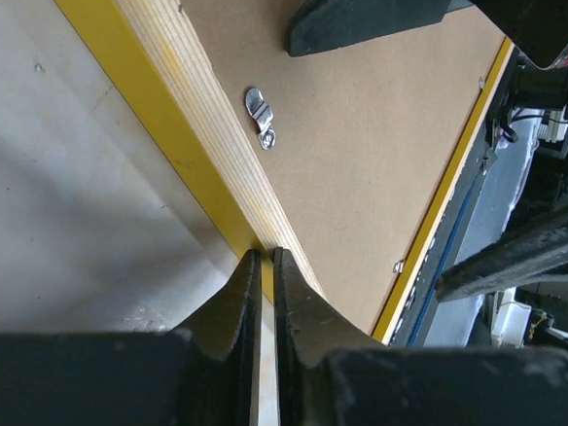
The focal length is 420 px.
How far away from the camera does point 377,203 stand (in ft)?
0.834

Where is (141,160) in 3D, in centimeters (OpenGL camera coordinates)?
(-3.9, 1.4, -11.3)

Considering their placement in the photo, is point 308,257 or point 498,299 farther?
point 498,299

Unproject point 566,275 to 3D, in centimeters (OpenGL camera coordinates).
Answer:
(6.9, -1.5, -10.5)

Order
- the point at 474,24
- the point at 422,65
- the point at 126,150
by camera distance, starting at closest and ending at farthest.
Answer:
the point at 126,150 < the point at 422,65 < the point at 474,24

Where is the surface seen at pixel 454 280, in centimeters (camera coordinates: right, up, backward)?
(3.7, -1.5, -9.4)

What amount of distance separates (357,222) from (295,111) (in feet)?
0.306

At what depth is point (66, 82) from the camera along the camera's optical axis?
9.1cm

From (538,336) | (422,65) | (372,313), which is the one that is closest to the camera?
(422,65)

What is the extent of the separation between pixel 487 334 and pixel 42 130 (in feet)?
3.724

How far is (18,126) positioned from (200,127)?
0.040 meters

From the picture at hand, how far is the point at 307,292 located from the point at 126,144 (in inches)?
2.36

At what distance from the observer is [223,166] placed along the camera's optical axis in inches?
4.54

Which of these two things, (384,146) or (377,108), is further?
(384,146)

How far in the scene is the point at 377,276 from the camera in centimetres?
28.7

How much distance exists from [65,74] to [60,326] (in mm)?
62

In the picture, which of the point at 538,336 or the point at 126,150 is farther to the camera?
the point at 538,336

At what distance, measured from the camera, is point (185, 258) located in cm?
13.8

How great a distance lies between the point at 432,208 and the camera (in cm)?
35.0

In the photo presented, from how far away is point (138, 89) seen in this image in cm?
9.8

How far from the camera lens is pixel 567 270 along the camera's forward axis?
0.345 ft

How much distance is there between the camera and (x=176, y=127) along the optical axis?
0.105m

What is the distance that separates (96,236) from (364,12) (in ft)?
0.349
